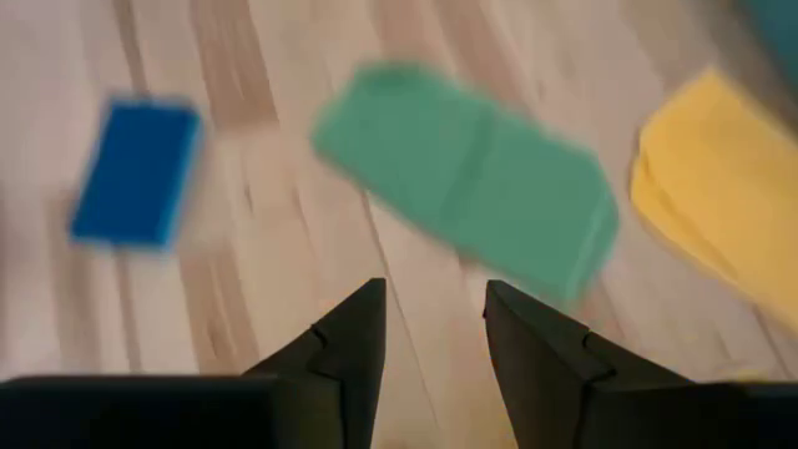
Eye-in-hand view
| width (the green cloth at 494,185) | 10 centimeters |
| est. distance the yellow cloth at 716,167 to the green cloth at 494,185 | 14 centimeters |
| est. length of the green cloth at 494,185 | 21 centimeters |
